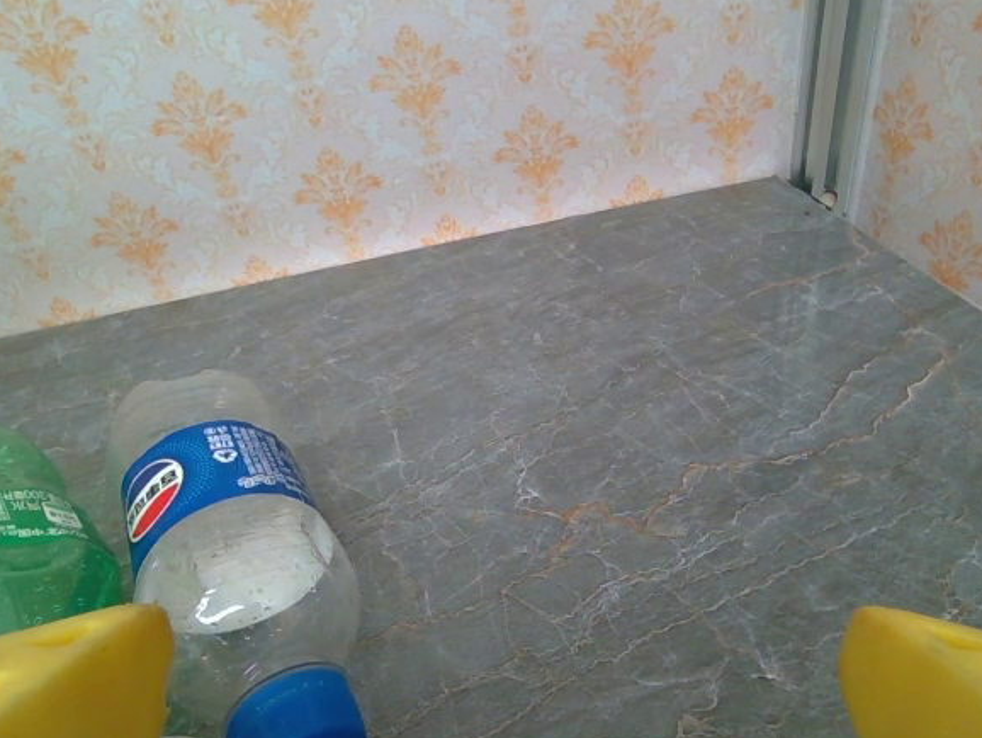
If a banner gradually covered the image from the bottom up, which of the green bottle located at <33, 560> or the orange-patterned wallpaper located at <165, 143> would be hidden first?
Answer: the green bottle
Would nudging the orange-patterned wallpaper located at <165, 143> a little to the right in the camera's view make the gap between the orange-patterned wallpaper located at <165, 143> and the gripper larger or smaller?
Answer: smaller
If a gradient fades the image to black at its bottom edge, which of the orange-patterned wallpaper located at <165, 143> or the green bottle located at <33, 560> would be dimmed more?
Answer: the green bottle
If the camera faces along -z, as in OpenGL, which would have the larger z coordinate, the orange-patterned wallpaper located at <165, 143> or the green bottle located at <33, 560>?
Answer: the green bottle
